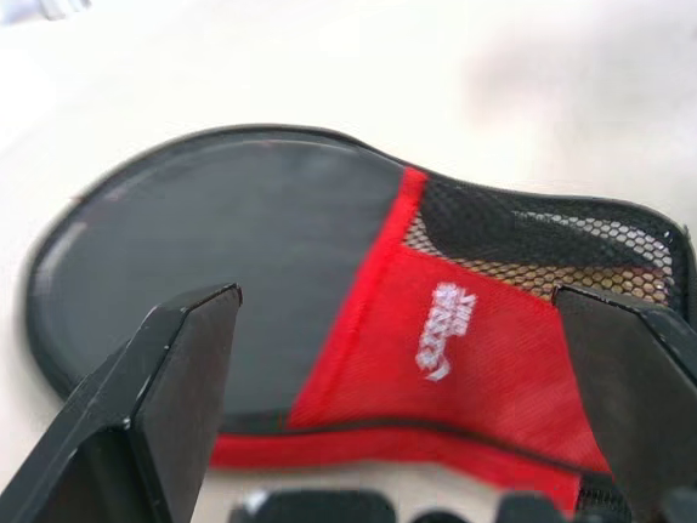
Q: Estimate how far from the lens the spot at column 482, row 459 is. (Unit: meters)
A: 0.140 m
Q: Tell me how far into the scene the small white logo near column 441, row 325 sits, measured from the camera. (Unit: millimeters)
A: 168 mm
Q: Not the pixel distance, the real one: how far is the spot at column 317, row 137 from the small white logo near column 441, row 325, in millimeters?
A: 140 mm
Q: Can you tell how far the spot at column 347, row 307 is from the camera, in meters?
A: 0.183 m
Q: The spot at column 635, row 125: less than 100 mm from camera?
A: no
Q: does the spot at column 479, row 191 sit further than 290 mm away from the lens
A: no
